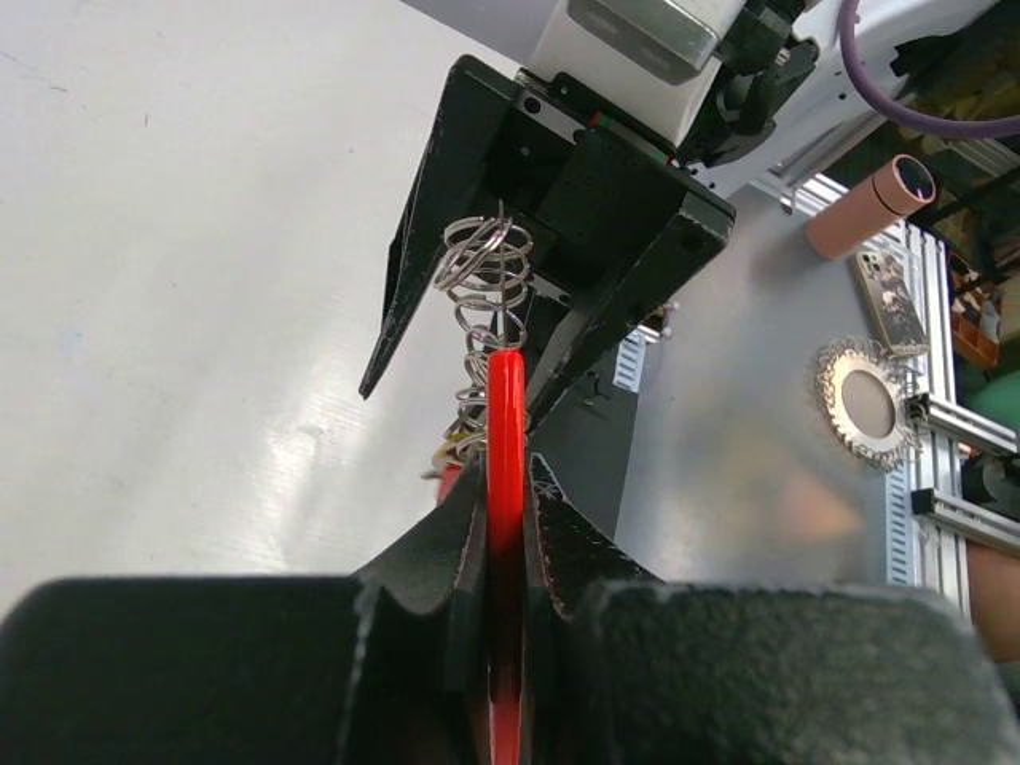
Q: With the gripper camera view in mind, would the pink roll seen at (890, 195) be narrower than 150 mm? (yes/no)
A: yes
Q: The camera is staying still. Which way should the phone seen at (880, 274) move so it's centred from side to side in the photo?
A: left
